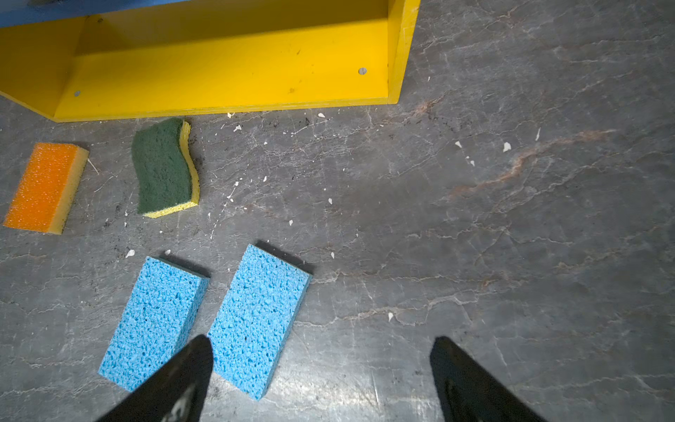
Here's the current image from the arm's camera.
### Estimate the camera's range to the wavy green sponge at (164,168).
I'd estimate 29 centimetres.

### Looking at the picture, what's the actual width of the wavy green sponge at (164,168)?
Looks like 7 centimetres.

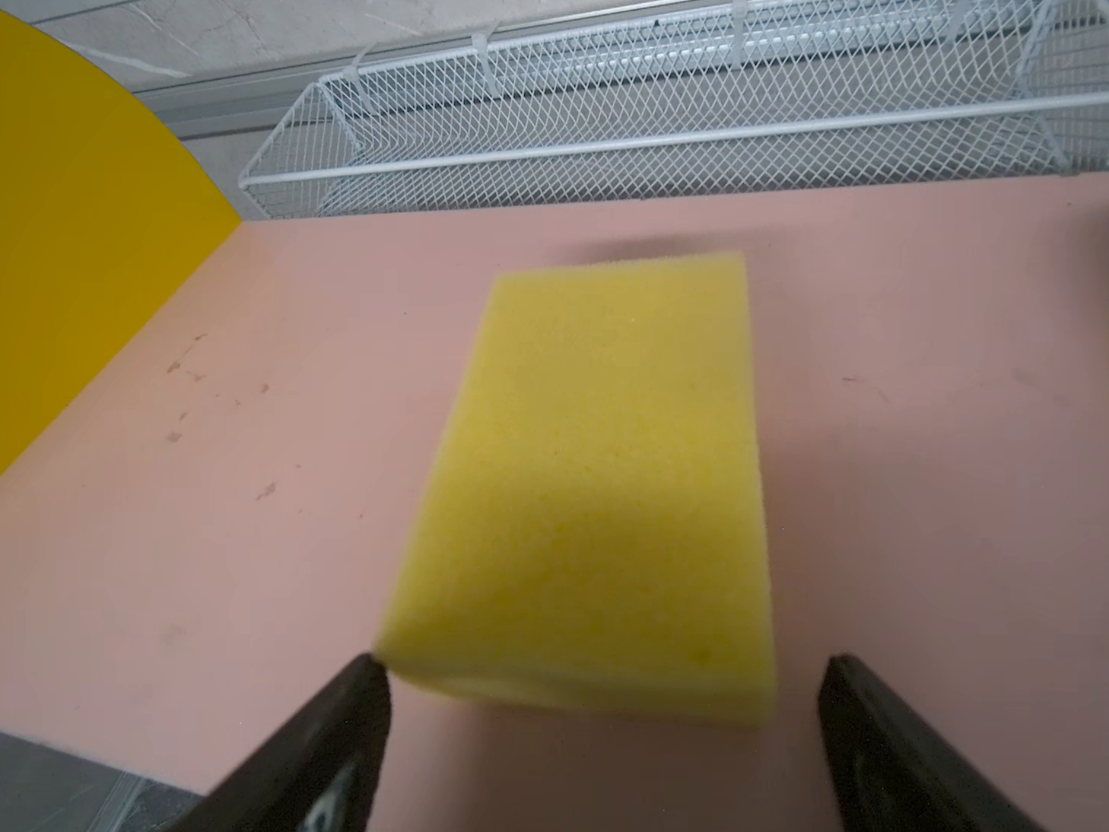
### Estimate the camera's range to the plain yellow sponge at (589,482).
I'd estimate 10 centimetres.

### Looking at the picture, what's the actual width of the plain yellow sponge at (589,482)?
Looks like 7 centimetres.

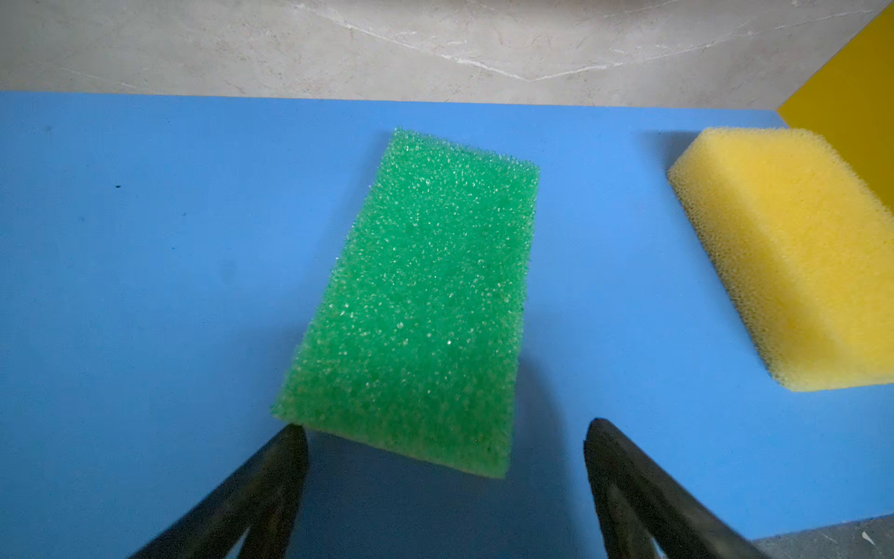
### Estimate the camera's range to the blue board at (144,242).
I'd estimate 12 centimetres.

### Looking at the picture, what's the actual width of the green sponge at (421,300)?
Looks like 7 centimetres.

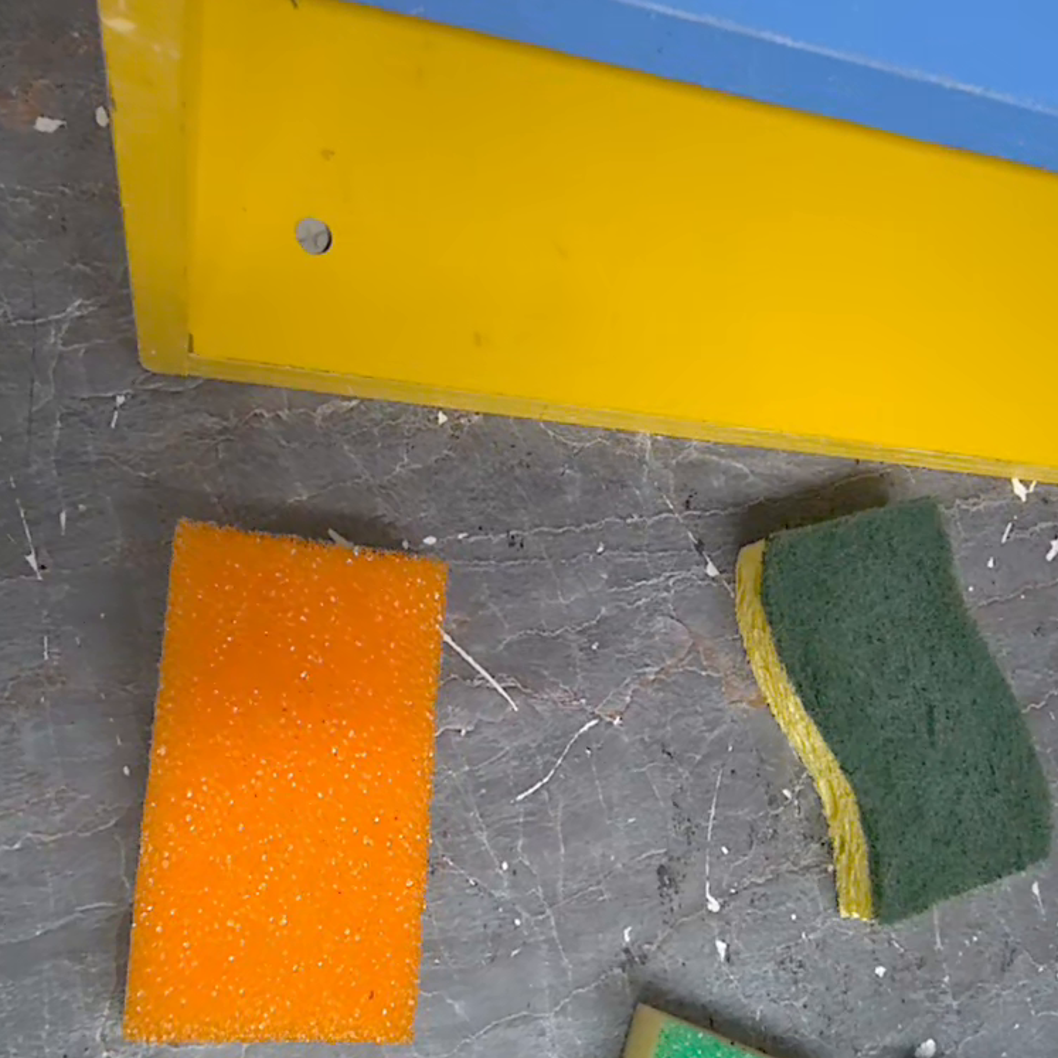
### Estimate the camera's range to the orange sponge at (286,785).
I'd estimate 23 centimetres.

### Looking at the picture, what's the actual width of the orange sponge at (286,785)?
Looks like 7 centimetres.

